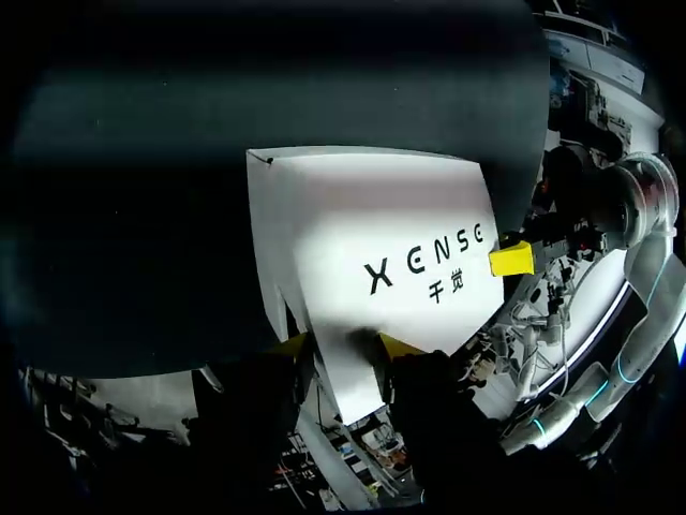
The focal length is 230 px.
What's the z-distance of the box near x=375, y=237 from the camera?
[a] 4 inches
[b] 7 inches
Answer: [a] 4 inches
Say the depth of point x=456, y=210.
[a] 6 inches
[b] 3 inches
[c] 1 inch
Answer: [a] 6 inches
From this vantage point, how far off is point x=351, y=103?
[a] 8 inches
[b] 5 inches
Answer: [b] 5 inches
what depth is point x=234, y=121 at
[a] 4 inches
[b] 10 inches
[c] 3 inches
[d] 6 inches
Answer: [a] 4 inches
